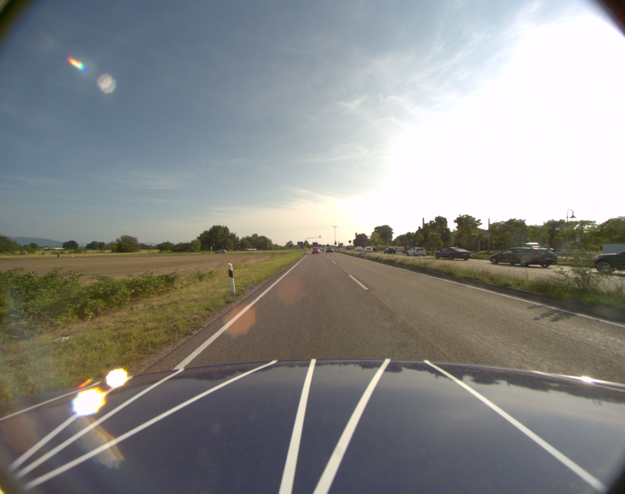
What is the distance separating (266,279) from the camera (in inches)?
454

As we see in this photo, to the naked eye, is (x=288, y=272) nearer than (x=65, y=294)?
No

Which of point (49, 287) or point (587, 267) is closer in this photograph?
point (587, 267)

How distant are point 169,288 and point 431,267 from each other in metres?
13.0

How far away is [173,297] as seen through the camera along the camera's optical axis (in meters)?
8.42

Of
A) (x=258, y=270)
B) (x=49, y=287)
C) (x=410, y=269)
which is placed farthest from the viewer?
(x=258, y=270)

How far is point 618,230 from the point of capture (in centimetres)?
4371

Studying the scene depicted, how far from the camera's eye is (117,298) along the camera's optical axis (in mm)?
7455

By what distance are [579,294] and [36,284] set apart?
57.1ft

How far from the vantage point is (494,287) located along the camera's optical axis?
7.30m

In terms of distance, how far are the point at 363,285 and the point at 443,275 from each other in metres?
3.97

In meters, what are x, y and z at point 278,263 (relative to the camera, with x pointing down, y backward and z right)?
(1.44, -22.37, -3.59)

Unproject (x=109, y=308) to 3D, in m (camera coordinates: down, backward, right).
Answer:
(1.92, -7.09, -6.62)

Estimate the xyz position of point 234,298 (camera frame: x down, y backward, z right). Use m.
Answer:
(1.65, -7.43, -2.69)

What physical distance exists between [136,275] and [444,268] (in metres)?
24.4

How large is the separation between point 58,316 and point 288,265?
15059mm

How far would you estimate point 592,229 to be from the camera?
158 ft

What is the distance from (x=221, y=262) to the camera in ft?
110

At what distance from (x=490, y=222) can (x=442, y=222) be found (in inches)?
862

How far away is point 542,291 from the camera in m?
5.92

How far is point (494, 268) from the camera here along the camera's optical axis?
49.8 ft

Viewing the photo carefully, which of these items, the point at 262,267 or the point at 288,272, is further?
the point at 262,267

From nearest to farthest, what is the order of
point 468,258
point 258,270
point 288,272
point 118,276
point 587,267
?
point 587,267, point 288,272, point 258,270, point 118,276, point 468,258
